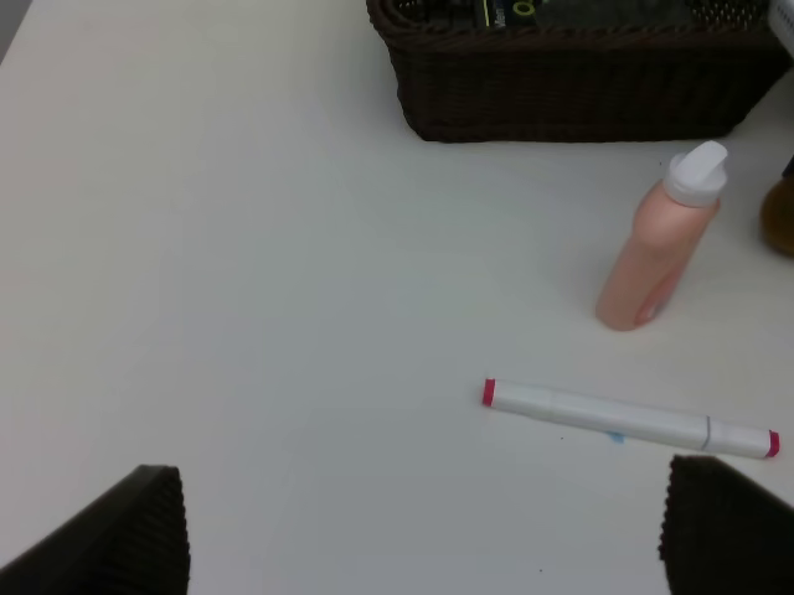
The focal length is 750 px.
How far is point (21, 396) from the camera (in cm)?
40.5
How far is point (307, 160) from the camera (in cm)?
51.6
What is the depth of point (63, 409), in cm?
40.2
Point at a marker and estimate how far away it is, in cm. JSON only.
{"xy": [627, 419], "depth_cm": 40.8}
